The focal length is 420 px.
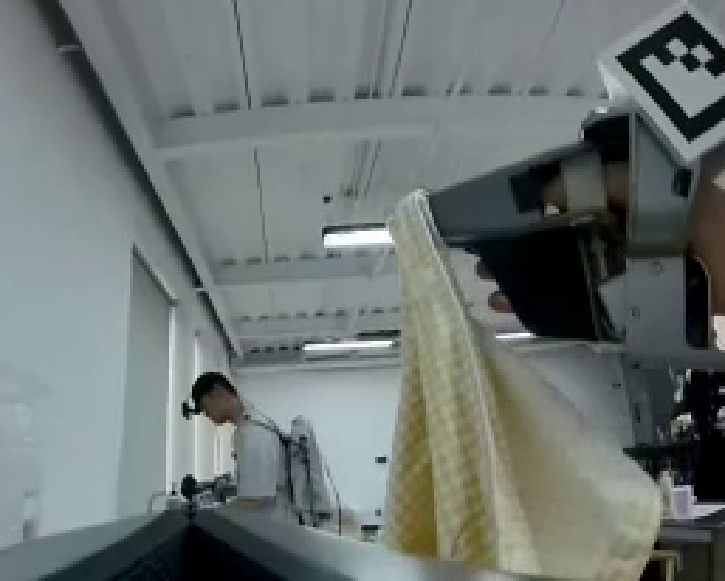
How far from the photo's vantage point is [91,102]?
1.59 meters

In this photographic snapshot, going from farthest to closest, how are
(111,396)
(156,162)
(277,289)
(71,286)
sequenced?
(277,289)
(156,162)
(111,396)
(71,286)

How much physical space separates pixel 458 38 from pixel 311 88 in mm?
750

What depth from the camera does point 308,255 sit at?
3.91m

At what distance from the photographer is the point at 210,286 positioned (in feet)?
12.10

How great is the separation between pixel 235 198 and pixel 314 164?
0.62m

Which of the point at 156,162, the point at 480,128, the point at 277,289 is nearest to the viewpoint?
the point at 156,162

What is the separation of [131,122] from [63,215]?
2.315 feet

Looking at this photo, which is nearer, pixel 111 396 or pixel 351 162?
pixel 111 396

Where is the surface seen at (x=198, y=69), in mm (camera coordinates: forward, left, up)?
(1795, 697, 1065)

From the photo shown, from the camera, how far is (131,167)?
2132 millimetres

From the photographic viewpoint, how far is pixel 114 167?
6.049 ft

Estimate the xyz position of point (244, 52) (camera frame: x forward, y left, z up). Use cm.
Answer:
(178.7, 47.0, 110.4)

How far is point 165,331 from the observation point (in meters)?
3.17

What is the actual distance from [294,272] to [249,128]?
1.94m

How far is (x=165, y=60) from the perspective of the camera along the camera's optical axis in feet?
5.53

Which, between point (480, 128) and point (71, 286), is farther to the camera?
point (480, 128)

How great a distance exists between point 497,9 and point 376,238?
1.56m

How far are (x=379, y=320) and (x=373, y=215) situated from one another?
1.97m

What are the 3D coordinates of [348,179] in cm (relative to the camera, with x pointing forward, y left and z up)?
(289.4, 7.3, 73.9)

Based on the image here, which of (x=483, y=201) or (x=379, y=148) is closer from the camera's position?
(x=483, y=201)

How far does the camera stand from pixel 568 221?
22.3 cm

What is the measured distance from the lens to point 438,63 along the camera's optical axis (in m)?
2.13
